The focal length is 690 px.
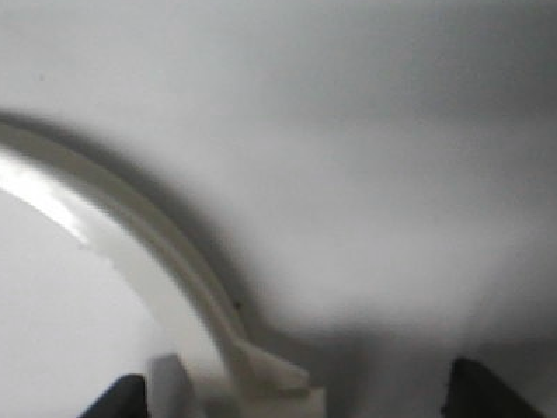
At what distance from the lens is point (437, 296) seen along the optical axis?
0.13 meters

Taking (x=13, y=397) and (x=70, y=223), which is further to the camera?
(x=13, y=397)

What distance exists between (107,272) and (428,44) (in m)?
0.07

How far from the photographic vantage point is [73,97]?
0.408ft

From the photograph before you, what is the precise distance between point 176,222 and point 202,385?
31mm

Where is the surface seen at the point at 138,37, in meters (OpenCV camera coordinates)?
(-0.024, -0.030, 0.123)

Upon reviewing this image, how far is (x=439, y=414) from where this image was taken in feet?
0.42

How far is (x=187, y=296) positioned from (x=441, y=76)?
0.06m

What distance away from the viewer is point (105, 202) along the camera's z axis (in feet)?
0.36

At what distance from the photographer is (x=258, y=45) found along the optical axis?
4.80 inches

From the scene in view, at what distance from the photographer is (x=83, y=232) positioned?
0.11 meters

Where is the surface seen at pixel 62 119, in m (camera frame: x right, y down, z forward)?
(-0.038, -0.016, 0.125)

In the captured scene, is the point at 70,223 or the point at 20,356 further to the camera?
the point at 20,356

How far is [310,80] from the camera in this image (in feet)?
0.40

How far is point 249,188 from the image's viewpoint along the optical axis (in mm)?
125

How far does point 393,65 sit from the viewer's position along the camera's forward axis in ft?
0.40

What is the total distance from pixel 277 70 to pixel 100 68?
3.1 centimetres

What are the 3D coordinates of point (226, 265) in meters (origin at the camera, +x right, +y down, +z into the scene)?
(-0.010, 0.010, 0.127)

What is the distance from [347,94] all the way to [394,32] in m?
0.01
